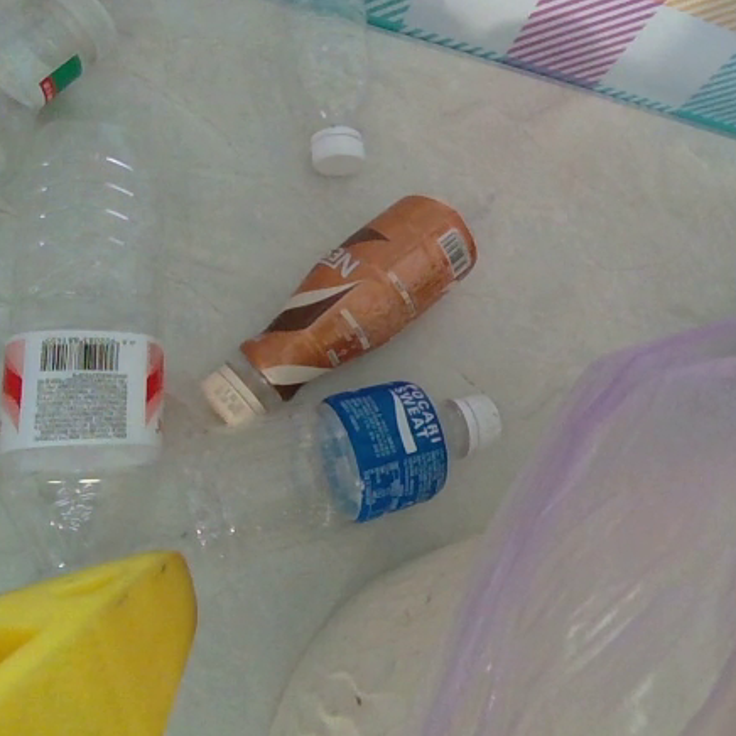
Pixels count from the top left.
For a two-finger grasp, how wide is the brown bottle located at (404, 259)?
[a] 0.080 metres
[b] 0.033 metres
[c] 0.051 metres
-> c
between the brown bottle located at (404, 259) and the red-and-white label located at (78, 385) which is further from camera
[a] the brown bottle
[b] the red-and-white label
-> a
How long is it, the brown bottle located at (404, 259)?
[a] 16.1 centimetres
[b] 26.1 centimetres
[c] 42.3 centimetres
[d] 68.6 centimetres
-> a
